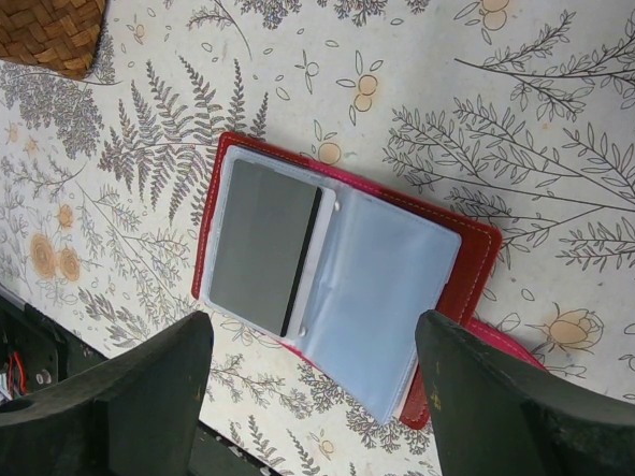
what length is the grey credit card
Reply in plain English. I'd say 8.4 cm.
